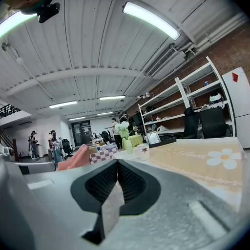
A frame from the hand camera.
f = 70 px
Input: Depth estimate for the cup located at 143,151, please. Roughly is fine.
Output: approx. 0.4 m
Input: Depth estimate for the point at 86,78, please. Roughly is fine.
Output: approx. 2.0 m
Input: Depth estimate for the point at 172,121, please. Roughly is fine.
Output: approx. 2.6 m
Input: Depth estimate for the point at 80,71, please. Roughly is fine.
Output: approx. 1.5 m
